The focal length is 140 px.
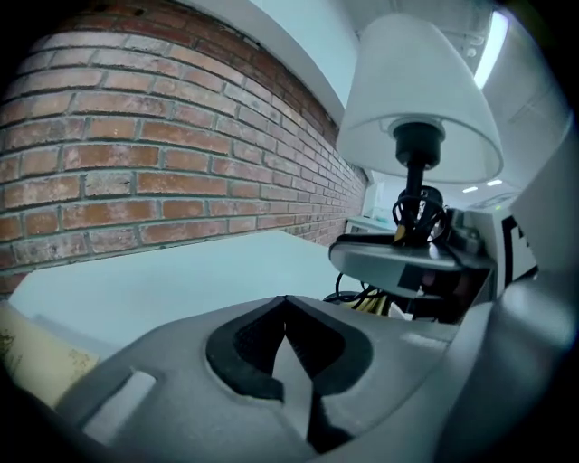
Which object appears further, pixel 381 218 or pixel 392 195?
pixel 392 195

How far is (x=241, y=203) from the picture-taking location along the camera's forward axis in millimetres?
431

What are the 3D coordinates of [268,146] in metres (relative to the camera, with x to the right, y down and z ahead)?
(-0.074, -0.307, 0.448)

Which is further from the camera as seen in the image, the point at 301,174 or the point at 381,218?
the point at 381,218

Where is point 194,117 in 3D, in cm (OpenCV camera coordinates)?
(-23.3, -28.2, 24.0)

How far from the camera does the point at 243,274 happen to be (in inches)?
10.15

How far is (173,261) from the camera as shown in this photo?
0.240 meters

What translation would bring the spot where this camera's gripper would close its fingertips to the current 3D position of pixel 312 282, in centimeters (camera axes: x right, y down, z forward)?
(4.1, 5.4, 15.6)

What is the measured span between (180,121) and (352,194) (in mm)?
1707

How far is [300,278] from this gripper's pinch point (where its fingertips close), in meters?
0.172

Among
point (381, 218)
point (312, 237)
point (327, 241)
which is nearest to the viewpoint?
point (312, 237)

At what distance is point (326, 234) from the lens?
1.136m

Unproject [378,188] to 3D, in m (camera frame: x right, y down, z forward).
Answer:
(1.755, -0.814, 2.323)

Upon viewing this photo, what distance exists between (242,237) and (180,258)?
213 mm

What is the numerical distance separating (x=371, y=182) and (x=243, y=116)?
8.728 ft

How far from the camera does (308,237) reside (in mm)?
890

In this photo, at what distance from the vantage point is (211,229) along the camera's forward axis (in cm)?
37.0

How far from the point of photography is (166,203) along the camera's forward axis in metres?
0.258

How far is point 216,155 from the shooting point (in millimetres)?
322

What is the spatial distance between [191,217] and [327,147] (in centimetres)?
86.1

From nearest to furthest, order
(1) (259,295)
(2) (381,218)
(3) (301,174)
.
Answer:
(1) (259,295)
(3) (301,174)
(2) (381,218)

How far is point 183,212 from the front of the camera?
295 millimetres

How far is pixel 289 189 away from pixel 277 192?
7.9cm

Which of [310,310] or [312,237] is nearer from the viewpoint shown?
[310,310]

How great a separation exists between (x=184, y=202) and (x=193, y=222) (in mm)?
61

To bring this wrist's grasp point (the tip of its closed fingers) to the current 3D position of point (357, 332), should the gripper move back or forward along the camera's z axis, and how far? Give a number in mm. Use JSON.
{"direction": "back", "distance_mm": 60}

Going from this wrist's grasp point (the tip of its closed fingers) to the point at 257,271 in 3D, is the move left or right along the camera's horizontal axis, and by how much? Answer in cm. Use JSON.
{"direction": "left", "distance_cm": 7.4}
